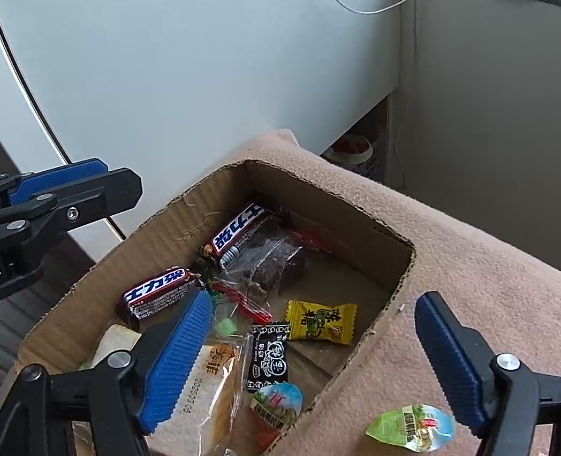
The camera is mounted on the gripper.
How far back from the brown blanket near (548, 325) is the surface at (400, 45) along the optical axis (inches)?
15
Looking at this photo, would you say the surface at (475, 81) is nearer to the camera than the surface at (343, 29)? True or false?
false
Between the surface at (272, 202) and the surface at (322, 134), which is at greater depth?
surface at (322, 134)
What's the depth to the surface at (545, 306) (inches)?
7
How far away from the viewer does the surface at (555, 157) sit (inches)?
18
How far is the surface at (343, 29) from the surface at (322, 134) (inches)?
7
